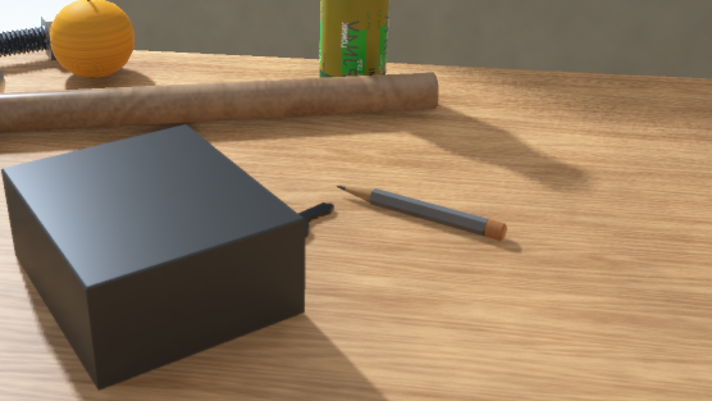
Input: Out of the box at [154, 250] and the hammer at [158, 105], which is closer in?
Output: The box.
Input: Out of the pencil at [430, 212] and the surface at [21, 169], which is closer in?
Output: The surface at [21, 169].
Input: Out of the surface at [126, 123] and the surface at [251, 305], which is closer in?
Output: The surface at [251, 305].
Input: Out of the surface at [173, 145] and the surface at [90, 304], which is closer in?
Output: The surface at [90, 304].
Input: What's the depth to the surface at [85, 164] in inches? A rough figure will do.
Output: Approximately 15 in.
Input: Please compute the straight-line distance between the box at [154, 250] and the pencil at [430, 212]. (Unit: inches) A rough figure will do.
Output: Approximately 7 in.
